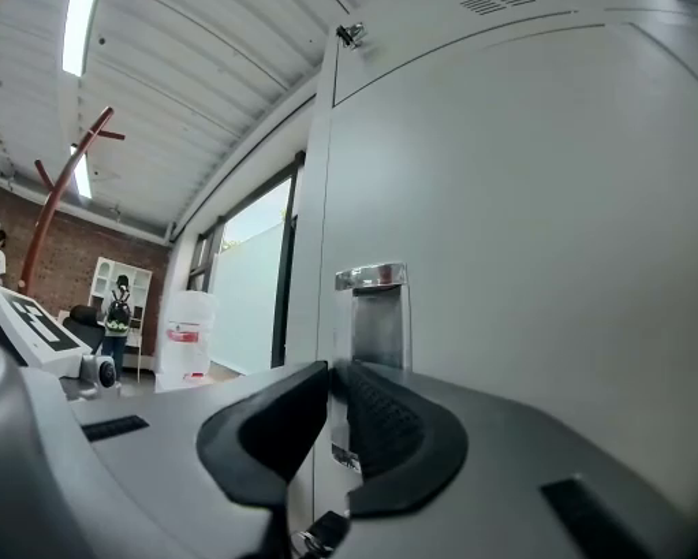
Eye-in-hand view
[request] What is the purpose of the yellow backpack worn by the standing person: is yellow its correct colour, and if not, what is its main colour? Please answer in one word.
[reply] Black
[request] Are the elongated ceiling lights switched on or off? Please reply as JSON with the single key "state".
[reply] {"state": "on"}
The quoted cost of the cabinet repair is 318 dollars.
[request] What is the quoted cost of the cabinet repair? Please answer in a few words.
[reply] 318 dollars
[request] Answer this for the image: the point at (x=209, y=171) closer to the camera than the point at (x=486, y=146)?
[reply] no
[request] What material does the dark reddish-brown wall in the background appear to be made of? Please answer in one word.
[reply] Brick
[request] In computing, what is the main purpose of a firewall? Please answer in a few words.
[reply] Filtering network traffic for security
